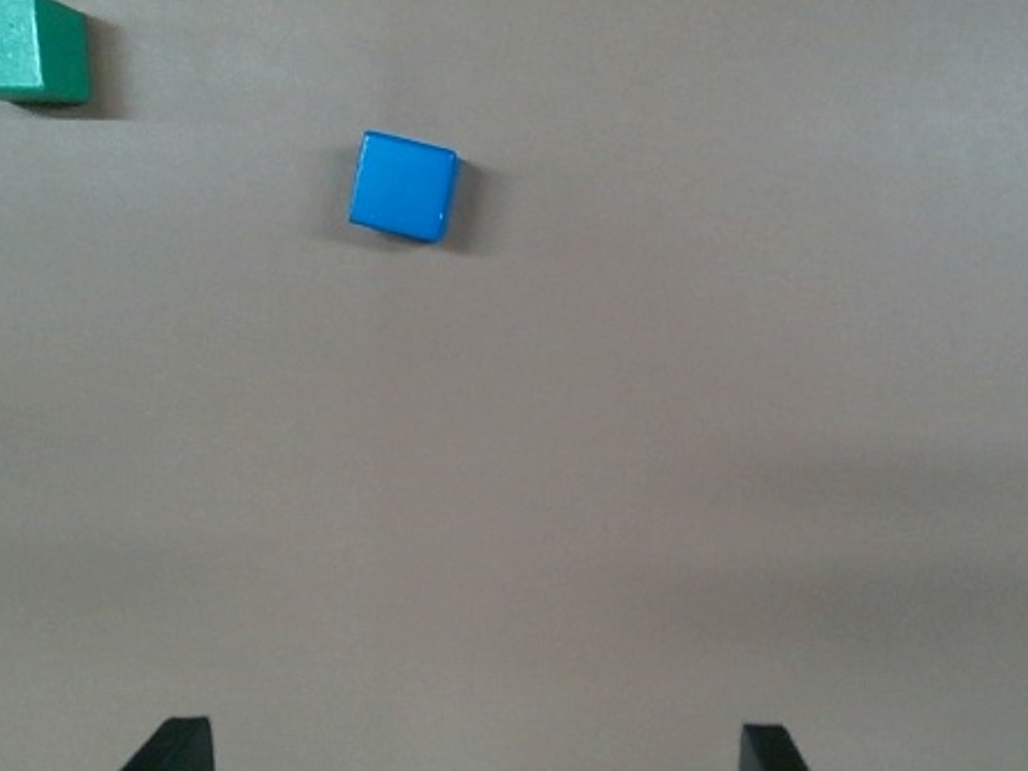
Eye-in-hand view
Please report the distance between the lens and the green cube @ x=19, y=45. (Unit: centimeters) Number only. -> 46.4
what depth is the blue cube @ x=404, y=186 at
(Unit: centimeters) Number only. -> 48.1
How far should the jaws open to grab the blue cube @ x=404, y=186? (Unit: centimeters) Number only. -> 5.3
